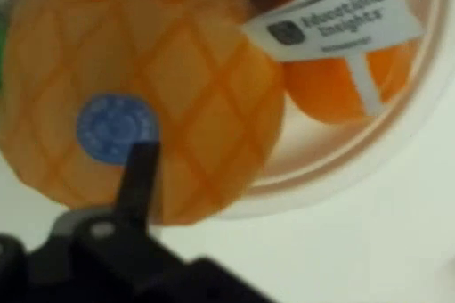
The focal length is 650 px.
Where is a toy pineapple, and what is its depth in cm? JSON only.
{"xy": [156, 61], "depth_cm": 18.6}
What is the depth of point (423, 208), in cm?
26.7
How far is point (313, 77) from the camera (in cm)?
20.9
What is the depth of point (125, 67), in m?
0.187
